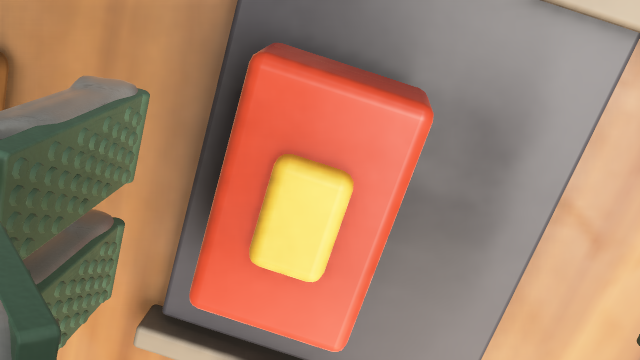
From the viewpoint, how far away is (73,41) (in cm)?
20.1

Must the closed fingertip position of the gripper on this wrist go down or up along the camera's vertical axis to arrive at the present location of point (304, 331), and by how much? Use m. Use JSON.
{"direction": "down", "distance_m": 0.023}

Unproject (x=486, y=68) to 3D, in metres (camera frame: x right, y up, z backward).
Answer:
(0.052, 0.034, -0.180)

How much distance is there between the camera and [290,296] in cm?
16.8

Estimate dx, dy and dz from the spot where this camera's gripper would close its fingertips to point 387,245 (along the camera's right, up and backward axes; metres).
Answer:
(0.011, -0.001, -0.077)

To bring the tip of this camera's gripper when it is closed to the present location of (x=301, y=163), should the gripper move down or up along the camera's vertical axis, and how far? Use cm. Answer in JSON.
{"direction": "up", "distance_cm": 2.6}

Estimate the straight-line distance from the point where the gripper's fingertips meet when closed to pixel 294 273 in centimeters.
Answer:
3.9

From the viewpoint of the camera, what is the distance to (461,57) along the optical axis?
180mm

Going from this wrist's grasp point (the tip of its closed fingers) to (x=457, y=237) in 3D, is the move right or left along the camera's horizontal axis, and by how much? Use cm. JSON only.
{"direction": "right", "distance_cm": 3.5}

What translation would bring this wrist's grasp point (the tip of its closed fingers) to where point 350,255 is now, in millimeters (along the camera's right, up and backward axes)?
(-4, 1, -35)

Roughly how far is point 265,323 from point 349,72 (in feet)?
0.252

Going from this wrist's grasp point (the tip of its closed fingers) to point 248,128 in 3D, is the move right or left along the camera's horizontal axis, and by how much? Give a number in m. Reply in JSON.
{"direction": "left", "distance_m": 0.031}

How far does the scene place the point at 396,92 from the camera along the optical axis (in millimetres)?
151

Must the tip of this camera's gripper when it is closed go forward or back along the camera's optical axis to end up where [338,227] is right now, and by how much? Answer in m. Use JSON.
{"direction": "forward", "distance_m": 0.029}

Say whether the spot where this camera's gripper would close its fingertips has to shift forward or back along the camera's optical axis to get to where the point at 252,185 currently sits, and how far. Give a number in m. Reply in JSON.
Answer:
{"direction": "forward", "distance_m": 0.031}

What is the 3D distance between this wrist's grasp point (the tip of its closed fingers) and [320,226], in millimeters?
31

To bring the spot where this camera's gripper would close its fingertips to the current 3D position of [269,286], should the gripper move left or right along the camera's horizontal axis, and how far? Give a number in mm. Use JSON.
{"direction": "left", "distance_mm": 27}

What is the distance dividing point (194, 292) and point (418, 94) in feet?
0.282

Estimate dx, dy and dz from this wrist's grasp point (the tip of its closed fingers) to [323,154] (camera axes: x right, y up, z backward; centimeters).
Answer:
(-1.1, 2.8, -2.6)

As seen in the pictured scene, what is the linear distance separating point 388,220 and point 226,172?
0.150ft
